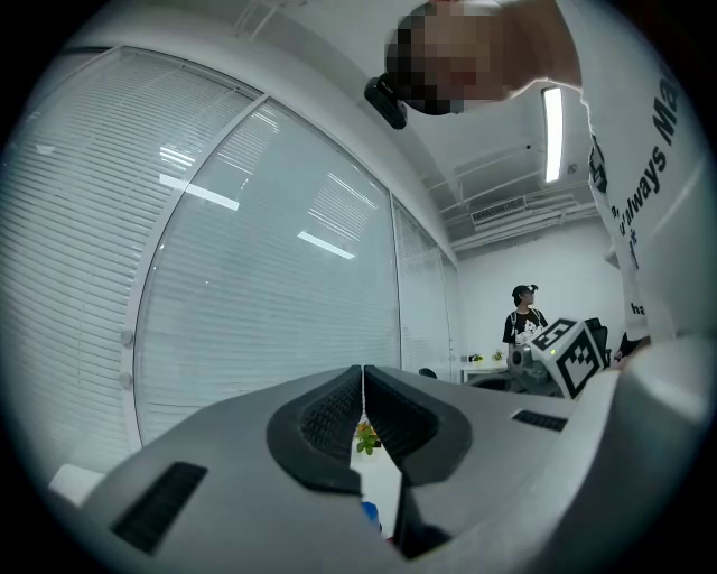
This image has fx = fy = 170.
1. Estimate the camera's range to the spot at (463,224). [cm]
I'd say 248.7 centimeters.
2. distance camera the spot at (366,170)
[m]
It's 1.031 meters away.
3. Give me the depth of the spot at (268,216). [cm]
Close to 51.1 centimeters.
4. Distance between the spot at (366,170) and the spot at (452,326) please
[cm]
Around 174.4 centimeters, point to point.
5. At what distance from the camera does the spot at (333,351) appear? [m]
Roughly 0.601 meters from the viewpoint.
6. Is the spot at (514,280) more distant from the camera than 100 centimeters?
yes
